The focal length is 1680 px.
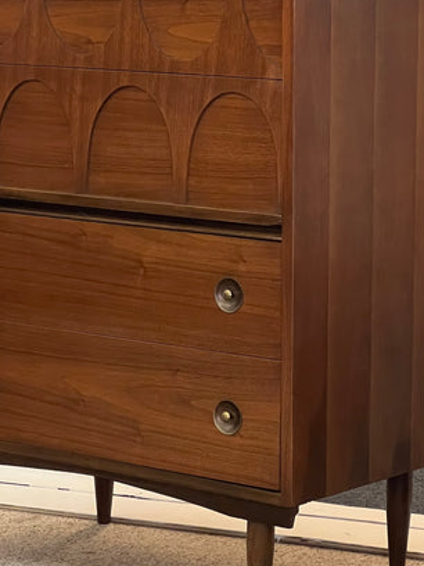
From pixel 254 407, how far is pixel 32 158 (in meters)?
0.58

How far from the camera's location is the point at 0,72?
2.82 m

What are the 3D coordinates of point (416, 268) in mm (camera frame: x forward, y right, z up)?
(2767, 336, 24)

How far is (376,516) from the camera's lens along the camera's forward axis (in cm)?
328

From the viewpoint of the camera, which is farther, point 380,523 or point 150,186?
point 380,523

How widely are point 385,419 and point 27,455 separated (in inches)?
24.2

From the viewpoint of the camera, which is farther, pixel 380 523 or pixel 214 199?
pixel 380 523

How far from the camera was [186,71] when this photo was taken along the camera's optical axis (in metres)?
2.62

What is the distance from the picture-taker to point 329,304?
2.61 m

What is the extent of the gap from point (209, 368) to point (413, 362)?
1.21 ft

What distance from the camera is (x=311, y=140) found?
8.31 ft

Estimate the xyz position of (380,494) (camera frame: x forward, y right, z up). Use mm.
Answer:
(3506, 350, -439)

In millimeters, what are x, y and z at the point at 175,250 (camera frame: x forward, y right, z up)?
(2657, -58, 52)

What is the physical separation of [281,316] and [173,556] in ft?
2.36

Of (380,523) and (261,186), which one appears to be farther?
(380,523)

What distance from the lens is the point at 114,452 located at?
2755mm

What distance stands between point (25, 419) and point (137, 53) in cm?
66

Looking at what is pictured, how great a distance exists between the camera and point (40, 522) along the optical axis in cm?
330

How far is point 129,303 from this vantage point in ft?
8.90

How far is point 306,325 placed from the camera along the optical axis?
257 centimetres

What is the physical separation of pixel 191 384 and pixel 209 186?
0.32 meters
